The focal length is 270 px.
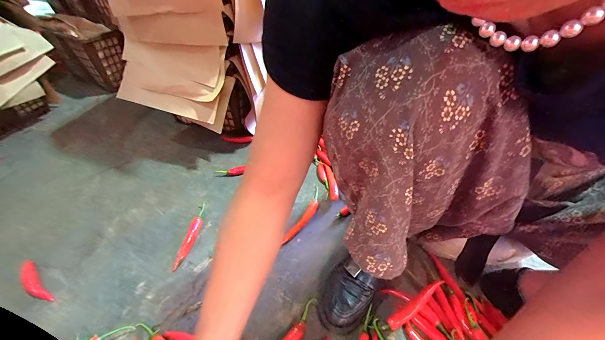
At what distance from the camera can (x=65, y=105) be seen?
95.6 centimetres

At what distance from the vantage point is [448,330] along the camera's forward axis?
0.440m

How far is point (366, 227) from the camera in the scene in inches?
8.81

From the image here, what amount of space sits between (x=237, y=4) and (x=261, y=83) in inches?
7.85

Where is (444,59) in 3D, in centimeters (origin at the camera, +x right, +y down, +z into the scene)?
(8.5, -6.6, 15.8)

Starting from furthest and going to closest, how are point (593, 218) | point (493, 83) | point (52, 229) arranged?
1. point (52, 229)
2. point (593, 218)
3. point (493, 83)

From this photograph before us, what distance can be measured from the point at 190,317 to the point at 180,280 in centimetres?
8.1

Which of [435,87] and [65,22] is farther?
[65,22]

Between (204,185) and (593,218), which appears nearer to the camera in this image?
(593,218)

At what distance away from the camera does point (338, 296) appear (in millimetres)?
461

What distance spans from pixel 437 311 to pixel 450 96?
0.445m

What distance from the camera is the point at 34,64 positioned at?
2.616 feet

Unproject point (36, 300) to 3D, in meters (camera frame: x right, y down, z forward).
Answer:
(-0.478, 0.235, 0.477)

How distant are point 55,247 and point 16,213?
0.521 feet

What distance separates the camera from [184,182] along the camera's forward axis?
27.21 inches

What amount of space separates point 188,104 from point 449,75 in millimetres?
601

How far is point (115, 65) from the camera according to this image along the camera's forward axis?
1.016 meters

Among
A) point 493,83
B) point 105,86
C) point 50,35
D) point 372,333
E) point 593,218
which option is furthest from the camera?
point 105,86

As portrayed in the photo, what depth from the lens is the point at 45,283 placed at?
1.626 ft

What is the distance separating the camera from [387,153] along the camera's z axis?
0.182 metres

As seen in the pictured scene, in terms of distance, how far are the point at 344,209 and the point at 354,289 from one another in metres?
0.205

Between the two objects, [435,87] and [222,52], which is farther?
[222,52]

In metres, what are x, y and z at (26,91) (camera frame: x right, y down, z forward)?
(-0.826, -0.235, 0.794)
